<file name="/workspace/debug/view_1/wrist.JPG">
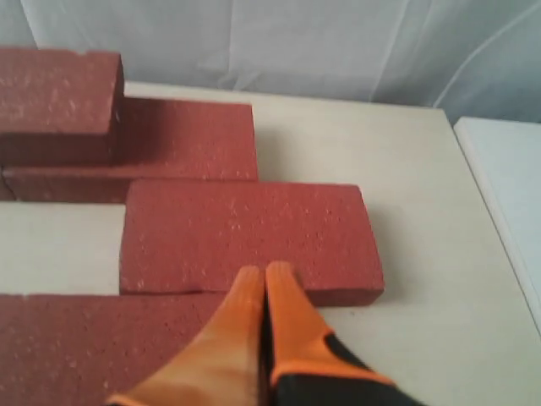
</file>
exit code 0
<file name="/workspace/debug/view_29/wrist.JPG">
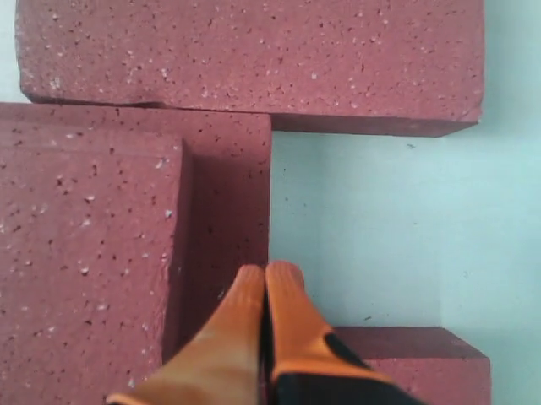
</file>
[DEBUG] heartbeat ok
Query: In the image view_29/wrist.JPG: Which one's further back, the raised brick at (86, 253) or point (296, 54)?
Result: Between the raised brick at (86, 253) and point (296, 54), the more distant from the lens is point (296, 54).
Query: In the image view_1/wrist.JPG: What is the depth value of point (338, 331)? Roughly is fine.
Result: The camera is separated from point (338, 331) by 0.40 metres.
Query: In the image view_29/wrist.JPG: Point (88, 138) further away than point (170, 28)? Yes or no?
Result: no
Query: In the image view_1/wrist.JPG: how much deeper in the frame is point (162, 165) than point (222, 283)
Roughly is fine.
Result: The offset in depth of point (162, 165) relative to point (222, 283) is 0.06 metres.
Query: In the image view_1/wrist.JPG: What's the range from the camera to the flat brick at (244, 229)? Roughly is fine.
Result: In camera coordinates, the flat brick at (244, 229) has a depth of 0.39 metres.
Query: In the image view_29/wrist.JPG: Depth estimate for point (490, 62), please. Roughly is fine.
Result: Point (490, 62) appears at a camera distance of 0.27 metres.
